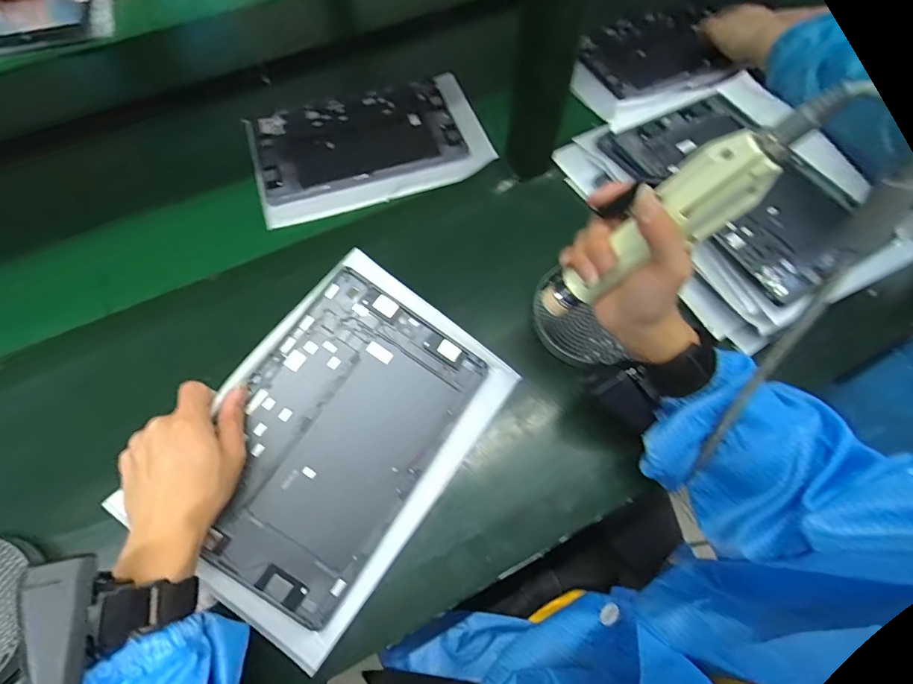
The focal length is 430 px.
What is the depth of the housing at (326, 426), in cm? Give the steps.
Edges: (408, 311), (233, 579)
Real size parallel to the image plane ≈ 27.4 cm
Apparent size = sqrt((408 - 233)^2 + (579 - 311)^2) = 320 px
Depth = focal length * real size / apparent size = 430 * 27.4 / 320 = 36.8 cm
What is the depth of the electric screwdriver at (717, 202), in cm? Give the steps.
Edges: (541, 302), (859, 89)
Real size parallel to the image plane ≈ 25.8 cm
Apparent size = sqrt((859 - 541)^2 + (302 - 89)^2) = 383 px
Depth = focal length * real size / apparent size = 430 * 25.8 / 383 = 29.0 cm
